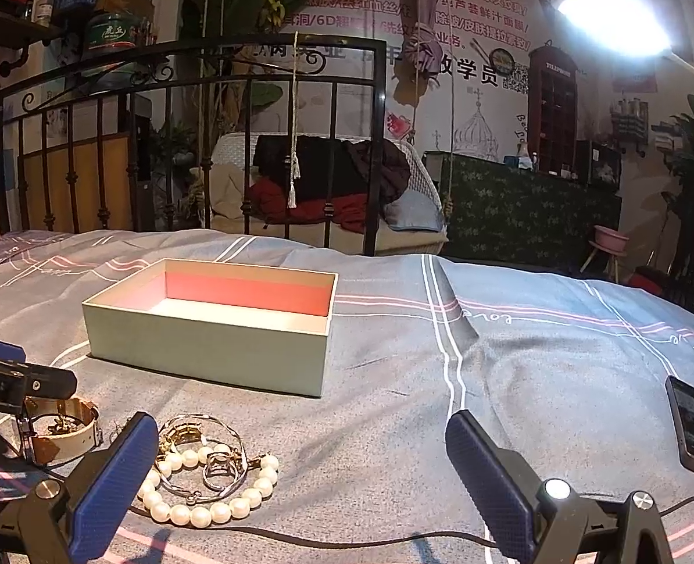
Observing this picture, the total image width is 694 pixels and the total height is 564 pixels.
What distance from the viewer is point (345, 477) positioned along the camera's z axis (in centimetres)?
16.0

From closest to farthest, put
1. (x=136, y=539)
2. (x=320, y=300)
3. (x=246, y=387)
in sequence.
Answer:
(x=136, y=539), (x=246, y=387), (x=320, y=300)

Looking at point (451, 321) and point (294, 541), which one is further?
point (451, 321)

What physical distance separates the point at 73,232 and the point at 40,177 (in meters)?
0.231

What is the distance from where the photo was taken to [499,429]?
214 mm

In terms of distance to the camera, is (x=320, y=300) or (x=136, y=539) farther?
(x=320, y=300)

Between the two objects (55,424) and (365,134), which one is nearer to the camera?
(55,424)

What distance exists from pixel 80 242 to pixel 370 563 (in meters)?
0.700

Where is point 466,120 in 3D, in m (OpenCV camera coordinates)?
(0.982, -1.288, 2.554)

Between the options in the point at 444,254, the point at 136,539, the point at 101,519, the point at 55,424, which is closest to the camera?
the point at 101,519

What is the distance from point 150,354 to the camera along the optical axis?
0.233 metres

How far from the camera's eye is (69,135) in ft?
2.482

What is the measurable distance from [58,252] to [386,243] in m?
1.213

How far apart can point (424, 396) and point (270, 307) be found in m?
0.199

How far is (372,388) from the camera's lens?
0.813 feet

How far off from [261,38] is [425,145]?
2051 millimetres

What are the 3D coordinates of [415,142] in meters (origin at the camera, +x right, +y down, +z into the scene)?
(0.545, -1.061, 2.564)

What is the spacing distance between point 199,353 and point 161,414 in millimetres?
53

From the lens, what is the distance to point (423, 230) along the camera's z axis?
151.4 centimetres

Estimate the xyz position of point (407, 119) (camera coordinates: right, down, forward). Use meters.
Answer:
(0.487, -1.228, 2.499)

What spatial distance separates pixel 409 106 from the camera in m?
2.457

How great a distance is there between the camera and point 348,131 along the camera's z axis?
2481 millimetres

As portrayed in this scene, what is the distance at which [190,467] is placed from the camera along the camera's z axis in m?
0.157
